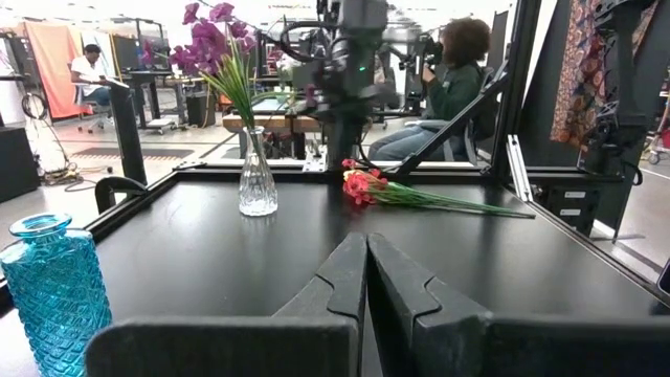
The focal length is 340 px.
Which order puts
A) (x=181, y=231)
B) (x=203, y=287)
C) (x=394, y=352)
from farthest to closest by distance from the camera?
(x=181, y=231) → (x=203, y=287) → (x=394, y=352)

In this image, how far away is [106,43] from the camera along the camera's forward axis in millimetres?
4265

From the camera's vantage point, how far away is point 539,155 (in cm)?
313.1

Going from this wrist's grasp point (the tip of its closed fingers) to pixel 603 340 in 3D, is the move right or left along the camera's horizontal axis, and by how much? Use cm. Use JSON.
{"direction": "right", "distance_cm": 1.8}

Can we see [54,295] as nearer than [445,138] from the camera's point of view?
Yes

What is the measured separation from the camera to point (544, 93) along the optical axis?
3.050 m

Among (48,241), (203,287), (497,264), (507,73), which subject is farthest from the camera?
(507,73)

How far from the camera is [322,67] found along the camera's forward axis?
1.568ft

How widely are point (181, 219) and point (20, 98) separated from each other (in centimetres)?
428.8

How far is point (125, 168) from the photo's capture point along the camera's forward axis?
2437 millimetres

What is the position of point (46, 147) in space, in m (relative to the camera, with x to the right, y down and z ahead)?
(-2.967, -0.450, 3.426)

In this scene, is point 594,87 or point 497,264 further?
point 594,87

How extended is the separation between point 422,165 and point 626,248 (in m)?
2.343

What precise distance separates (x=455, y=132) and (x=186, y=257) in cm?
58.3

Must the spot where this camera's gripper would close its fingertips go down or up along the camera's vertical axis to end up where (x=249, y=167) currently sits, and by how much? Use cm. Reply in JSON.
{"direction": "up", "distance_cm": 5.7}

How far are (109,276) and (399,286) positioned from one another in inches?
18.08

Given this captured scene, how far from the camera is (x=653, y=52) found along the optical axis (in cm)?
207.1

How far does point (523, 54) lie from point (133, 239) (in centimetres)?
79.3

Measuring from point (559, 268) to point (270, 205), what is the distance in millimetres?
431

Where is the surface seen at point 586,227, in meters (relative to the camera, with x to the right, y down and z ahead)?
(0.593, 0.087, 0.798)

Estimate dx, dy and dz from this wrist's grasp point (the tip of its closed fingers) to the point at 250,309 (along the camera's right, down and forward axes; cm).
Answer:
(-10.2, 10.7, 25.0)

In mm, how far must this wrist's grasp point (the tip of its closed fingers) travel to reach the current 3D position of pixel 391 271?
33

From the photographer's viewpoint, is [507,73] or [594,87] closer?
[507,73]

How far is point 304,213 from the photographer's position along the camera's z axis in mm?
603

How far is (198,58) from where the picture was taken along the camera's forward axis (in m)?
0.467

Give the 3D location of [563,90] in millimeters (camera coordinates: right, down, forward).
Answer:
(1864, -827, 2762)

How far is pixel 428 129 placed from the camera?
224.8cm
